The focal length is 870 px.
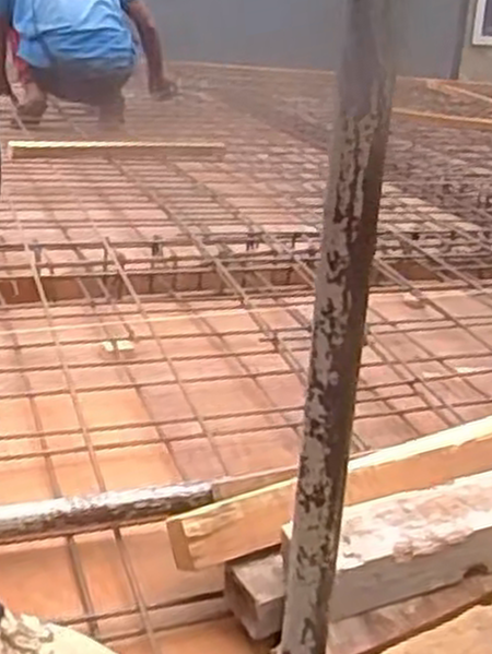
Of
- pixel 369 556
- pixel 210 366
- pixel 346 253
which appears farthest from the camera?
pixel 210 366

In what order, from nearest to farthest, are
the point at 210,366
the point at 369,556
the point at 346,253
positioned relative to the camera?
the point at 346,253
the point at 369,556
the point at 210,366

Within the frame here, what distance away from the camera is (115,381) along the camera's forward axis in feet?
4.210

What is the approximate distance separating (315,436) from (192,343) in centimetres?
95.6

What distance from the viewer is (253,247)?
1869mm

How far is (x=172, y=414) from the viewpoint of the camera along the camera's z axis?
1149 mm

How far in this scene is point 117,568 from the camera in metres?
0.866

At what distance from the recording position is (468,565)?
781 mm

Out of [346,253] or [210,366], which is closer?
[346,253]

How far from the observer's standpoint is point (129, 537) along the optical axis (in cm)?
89.5

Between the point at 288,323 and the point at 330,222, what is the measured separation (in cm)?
109.7

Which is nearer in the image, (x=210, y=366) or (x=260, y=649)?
(x=260, y=649)

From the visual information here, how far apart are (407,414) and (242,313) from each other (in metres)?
0.374

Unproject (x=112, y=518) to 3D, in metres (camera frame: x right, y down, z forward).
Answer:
(-0.128, 0.182, 0.871)

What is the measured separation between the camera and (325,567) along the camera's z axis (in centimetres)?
55.8

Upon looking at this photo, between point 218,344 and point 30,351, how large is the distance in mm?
296

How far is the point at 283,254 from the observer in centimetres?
180.7

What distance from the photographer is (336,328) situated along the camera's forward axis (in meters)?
0.485

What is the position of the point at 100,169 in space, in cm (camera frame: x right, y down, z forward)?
(-40.7, -44.5, 242.0)

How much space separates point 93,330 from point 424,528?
0.793 meters

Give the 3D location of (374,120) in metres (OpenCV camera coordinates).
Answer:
(0.065, -0.105, 0.431)

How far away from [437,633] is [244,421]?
0.576 metres
